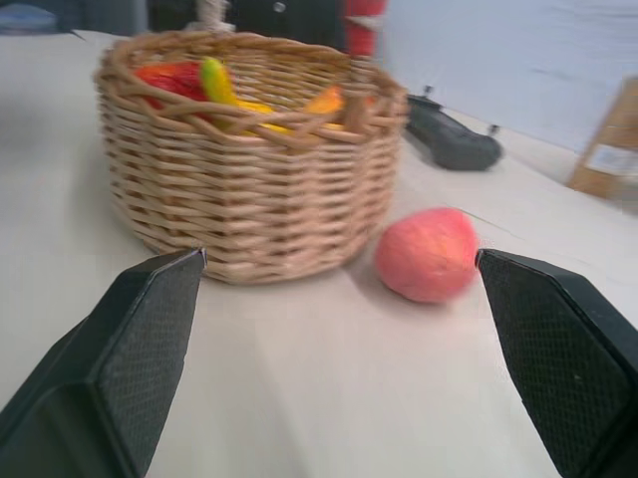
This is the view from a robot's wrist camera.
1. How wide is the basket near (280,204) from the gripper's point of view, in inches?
6.9
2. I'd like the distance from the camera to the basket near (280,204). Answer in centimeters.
20.6
